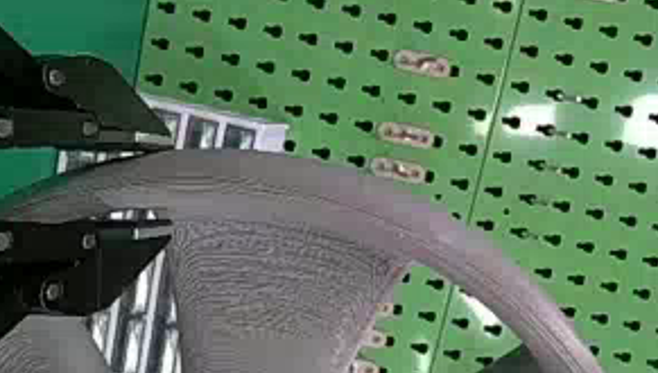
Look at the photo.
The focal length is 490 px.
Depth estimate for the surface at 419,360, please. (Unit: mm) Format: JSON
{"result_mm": 683}

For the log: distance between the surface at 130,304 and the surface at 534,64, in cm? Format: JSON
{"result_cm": 57.3}

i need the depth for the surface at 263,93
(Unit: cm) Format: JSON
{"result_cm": 65.9}

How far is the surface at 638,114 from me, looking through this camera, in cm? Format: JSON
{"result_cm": 61.8}

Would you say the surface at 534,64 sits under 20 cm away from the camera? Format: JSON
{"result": false}

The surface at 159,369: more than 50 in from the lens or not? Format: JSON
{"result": false}

